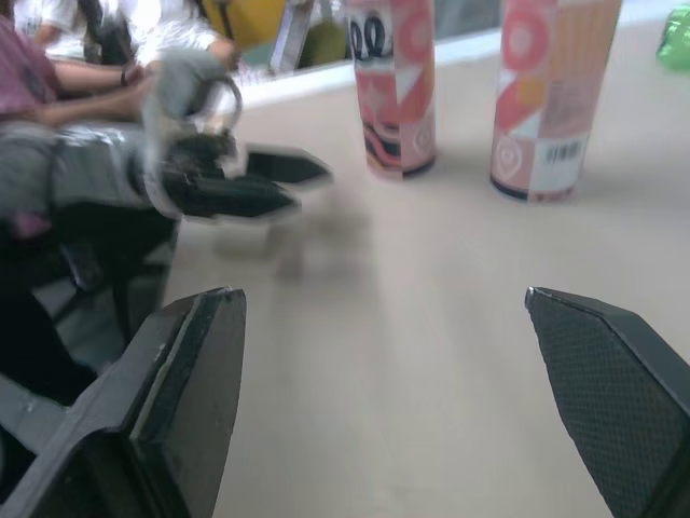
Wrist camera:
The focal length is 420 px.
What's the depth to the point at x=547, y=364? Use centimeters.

Close to 9 cm.

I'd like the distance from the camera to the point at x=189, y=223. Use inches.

14 in from the camera.

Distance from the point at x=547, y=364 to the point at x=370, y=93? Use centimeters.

My estimate is 27 cm.

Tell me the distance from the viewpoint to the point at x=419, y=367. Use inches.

About 8 in.

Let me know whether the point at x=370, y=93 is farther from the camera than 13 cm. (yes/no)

Yes.

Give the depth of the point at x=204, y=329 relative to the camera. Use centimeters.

Around 7 cm.

